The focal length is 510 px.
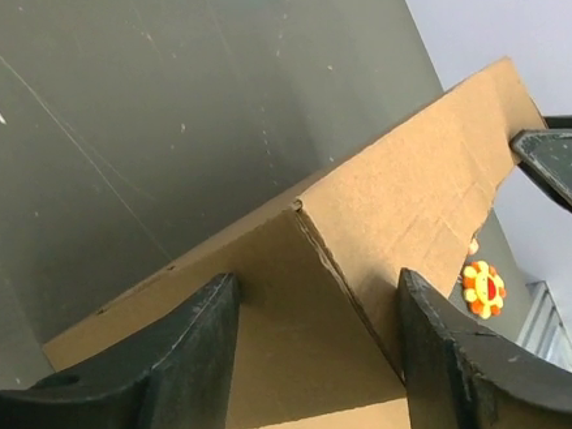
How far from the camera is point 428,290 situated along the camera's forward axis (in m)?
0.13

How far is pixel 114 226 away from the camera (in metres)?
0.29

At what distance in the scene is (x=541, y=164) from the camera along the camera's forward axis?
0.28 meters

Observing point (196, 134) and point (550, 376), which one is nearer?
point (550, 376)

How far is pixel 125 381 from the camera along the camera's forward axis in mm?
74

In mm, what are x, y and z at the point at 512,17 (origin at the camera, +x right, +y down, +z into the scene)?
(311, -270, 679)

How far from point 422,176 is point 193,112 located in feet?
0.70

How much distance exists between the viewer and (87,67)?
1.013 feet

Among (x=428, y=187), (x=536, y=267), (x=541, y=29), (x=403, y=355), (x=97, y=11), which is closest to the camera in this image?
(x=403, y=355)

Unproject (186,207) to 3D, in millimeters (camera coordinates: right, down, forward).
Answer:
(-63, -4, 331)

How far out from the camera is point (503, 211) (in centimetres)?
76.0

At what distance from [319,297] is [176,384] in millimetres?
57

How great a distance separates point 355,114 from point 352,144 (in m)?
0.04

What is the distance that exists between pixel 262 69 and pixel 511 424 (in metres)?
0.40

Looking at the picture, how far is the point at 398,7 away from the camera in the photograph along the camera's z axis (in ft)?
2.22

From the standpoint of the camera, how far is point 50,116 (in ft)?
0.93

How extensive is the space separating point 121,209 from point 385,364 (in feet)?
0.68

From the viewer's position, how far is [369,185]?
0.517 ft

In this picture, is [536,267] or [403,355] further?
[536,267]

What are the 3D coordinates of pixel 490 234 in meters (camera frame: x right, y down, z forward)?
(0.280, 0.027, 0.680)

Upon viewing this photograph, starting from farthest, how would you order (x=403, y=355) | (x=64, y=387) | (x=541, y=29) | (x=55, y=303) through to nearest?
(x=541, y=29)
(x=55, y=303)
(x=403, y=355)
(x=64, y=387)

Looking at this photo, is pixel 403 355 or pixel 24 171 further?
pixel 24 171

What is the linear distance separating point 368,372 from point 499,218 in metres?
0.70
